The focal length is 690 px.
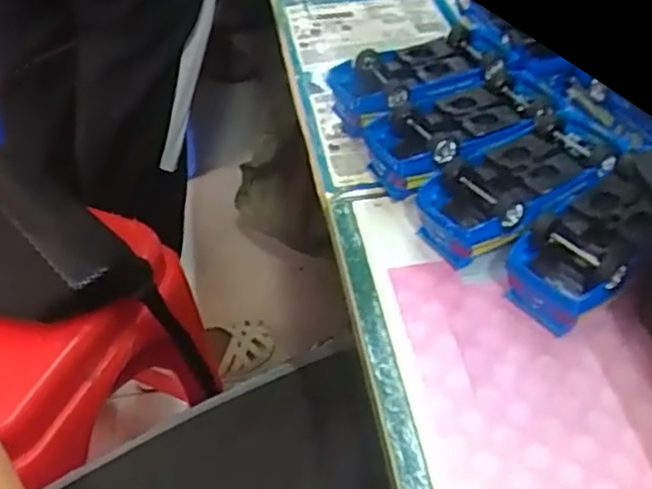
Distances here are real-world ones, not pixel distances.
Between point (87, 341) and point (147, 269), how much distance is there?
0.276ft

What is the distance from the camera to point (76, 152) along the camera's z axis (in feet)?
3.564

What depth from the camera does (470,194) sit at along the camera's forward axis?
425 mm

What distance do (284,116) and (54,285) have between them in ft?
1.664

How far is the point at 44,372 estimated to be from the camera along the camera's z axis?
0.623 metres

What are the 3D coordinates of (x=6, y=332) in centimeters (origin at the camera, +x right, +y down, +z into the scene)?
(-28.9, 7.9, 62.1)

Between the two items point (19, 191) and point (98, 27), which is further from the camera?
point (98, 27)

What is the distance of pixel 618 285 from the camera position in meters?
0.367

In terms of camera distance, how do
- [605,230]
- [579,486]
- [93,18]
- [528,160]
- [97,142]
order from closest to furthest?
[579,486], [605,230], [528,160], [93,18], [97,142]

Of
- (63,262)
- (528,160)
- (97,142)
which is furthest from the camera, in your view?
(97,142)

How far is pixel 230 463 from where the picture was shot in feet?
1.442

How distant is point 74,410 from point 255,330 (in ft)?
2.171

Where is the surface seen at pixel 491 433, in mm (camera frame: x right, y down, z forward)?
(79, 90, 328)

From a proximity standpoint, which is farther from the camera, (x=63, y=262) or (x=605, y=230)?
(x=63, y=262)

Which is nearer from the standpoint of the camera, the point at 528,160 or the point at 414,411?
the point at 414,411

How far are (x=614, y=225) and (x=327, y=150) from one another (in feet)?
0.668

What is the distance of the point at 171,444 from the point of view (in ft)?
1.449

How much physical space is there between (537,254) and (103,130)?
788 millimetres

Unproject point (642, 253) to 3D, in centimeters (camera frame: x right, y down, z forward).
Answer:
(17.3, 0.5, 37.6)

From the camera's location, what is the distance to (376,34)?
0.670 metres

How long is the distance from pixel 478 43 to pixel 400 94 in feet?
0.385

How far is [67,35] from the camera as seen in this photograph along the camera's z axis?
0.878 meters

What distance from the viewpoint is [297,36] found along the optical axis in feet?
2.154
